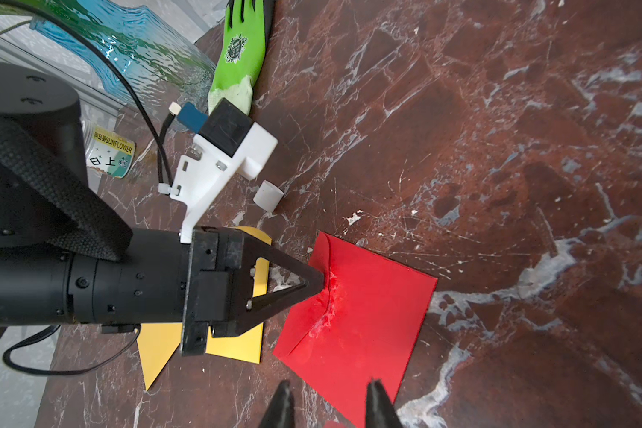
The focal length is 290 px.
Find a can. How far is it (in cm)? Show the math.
Location: (108, 148)
Edges: (94, 167), (112, 132)
Apparent size = sqrt((112 - 94)^2 + (167 - 132)^2) = 39 px
Actual size: about 7.3 cm
Distance from the camera = focal length * actual size / apparent size = 290 * 7.3 / 39 = 54.3 cm
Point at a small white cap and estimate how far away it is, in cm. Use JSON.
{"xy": [267, 197], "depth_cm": 29.0}
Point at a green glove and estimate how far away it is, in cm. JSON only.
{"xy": [247, 20], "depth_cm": 40.7}
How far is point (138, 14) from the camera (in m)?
0.382
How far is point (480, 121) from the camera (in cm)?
20.6
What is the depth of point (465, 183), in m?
0.201
